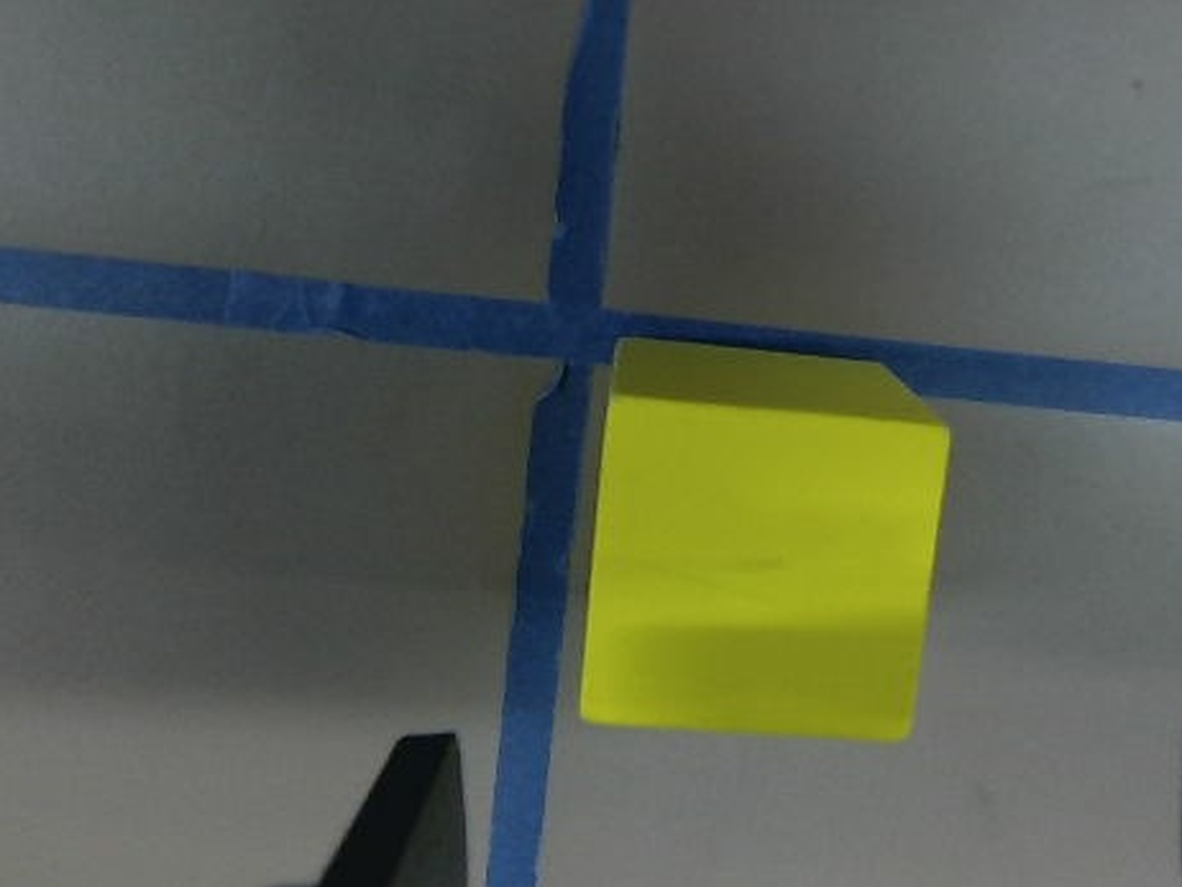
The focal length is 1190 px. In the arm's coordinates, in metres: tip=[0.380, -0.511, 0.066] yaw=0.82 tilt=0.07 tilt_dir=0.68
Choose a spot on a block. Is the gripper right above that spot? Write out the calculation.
Block: at (768, 543)
Where the gripper would land: (801, 705)
Offset right in the picture ≈ -0.004 m
Offset up in the picture ≈ 0.025 m
Picture right, in the arm's axes = (cos(yaw), sin(yaw)) = (cos(0.82), sin(0.82)) = (0.682, 0.731)
Picture up, in the arm's axes = (-sin(yaw), cos(yaw)) = (-0.731, 0.682)
Move = offset right × picture right + offset up × picture up = -0.004 × (0.682, 0.731) + 0.025 × (-0.731, 0.682) = (-0.021, 0.014) m
Goal = tip + move = (0.380, -0.511) + (-0.021, 0.014) = (0.359, -0.497) m
Length of the move = √((-0.021)² + 0.014²) = 0.025 m
Lined up (within 0.02 m)? 0.025 ≥ 0.02, so no
